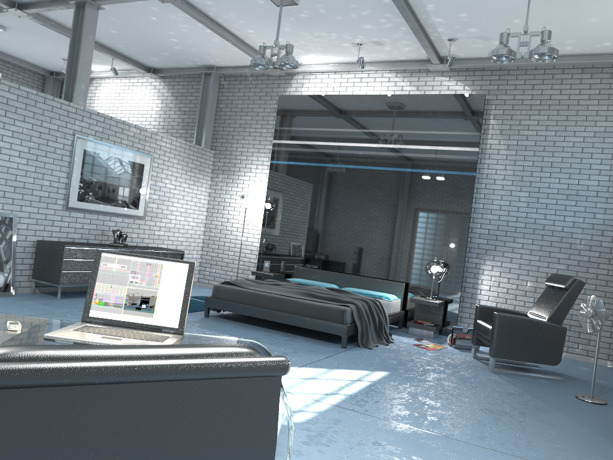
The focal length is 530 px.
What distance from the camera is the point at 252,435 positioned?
30.5 inches

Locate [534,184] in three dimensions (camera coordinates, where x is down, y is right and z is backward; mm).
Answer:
(-633, 3151, -7344)

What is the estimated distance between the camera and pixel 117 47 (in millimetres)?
9244

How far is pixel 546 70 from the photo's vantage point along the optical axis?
7371 millimetres

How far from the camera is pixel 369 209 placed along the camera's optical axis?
822 centimetres

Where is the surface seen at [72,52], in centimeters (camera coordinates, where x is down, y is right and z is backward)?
(-239, -316, -716)

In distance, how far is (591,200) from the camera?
7018 mm

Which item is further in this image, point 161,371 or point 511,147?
point 511,147

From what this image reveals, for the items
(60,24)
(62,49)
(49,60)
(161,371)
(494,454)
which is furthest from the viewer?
(49,60)

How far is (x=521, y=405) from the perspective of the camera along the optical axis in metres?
4.38

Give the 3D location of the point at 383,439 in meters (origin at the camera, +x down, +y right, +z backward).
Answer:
(1.26, 0.46, -3.20)

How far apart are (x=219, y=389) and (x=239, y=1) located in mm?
6797

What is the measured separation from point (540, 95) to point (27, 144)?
22.2 feet

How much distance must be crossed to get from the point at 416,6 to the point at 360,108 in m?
2.30

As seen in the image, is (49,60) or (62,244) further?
(49,60)

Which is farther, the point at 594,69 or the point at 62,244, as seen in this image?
the point at 594,69

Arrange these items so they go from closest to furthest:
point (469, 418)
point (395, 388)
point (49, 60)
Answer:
point (469, 418) → point (395, 388) → point (49, 60)

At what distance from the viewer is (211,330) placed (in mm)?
5801

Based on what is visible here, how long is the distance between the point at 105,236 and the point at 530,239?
237 inches

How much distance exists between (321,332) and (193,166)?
421 cm

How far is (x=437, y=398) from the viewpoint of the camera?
14.0 feet

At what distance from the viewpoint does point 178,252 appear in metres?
8.31

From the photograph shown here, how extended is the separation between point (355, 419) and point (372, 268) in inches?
186
